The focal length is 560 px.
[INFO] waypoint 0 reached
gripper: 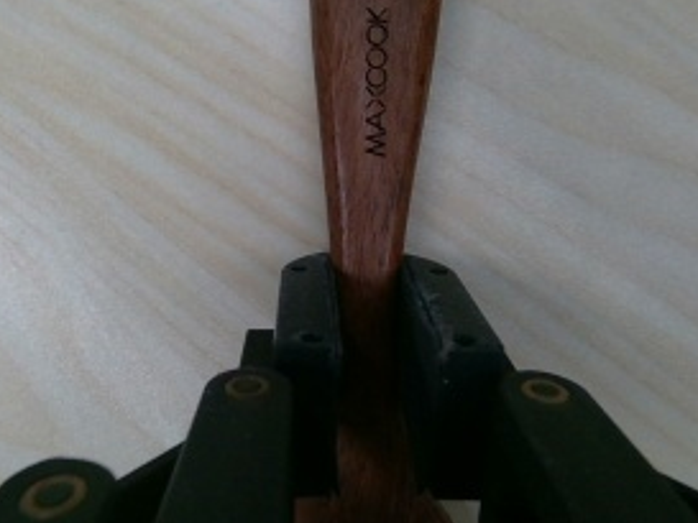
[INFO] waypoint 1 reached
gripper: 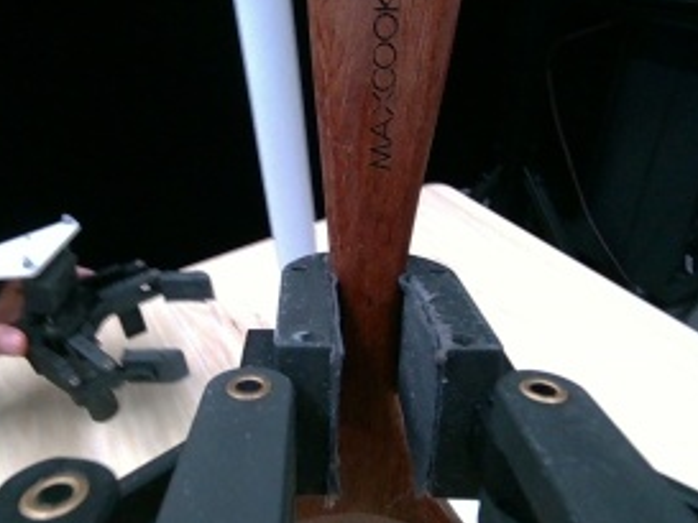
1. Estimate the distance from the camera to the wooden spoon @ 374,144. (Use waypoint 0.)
~8.3 cm
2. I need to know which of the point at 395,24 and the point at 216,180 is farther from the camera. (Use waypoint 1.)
the point at 216,180
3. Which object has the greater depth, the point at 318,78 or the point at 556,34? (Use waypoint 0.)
the point at 556,34
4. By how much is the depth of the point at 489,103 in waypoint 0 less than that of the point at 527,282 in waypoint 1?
44.8 cm
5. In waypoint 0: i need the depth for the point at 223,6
~10.8 cm
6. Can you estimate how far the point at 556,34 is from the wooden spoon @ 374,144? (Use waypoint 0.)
~5.6 cm
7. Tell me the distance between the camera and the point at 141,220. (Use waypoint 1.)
~106.1 cm
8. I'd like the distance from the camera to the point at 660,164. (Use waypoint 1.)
~126.3 cm
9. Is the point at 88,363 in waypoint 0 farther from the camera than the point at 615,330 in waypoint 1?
no
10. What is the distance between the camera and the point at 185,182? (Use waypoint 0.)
~11.0 cm
